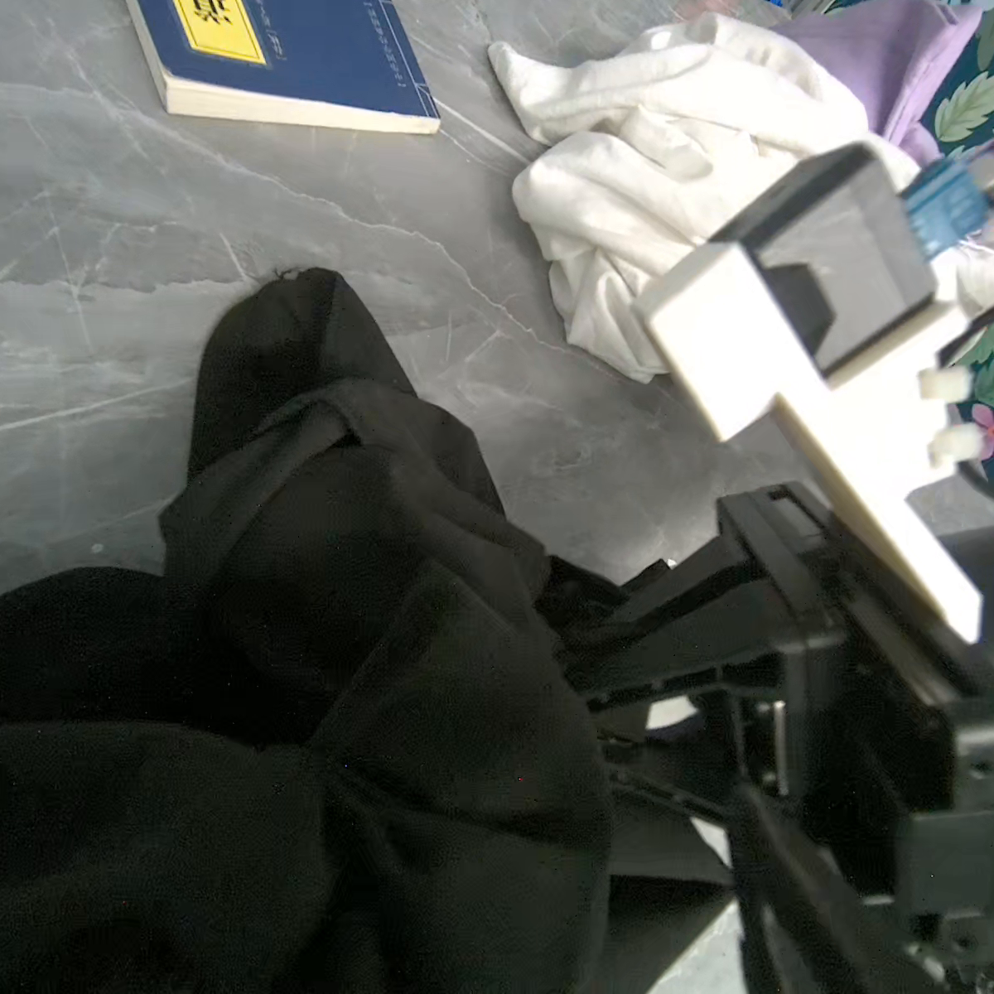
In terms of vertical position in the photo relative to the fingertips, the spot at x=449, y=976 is further down.
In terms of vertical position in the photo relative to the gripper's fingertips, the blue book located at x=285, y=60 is further up.
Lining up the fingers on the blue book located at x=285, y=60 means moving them 4.3 inches to the left and 5.7 inches up.
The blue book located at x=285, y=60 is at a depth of 10.0 inches.
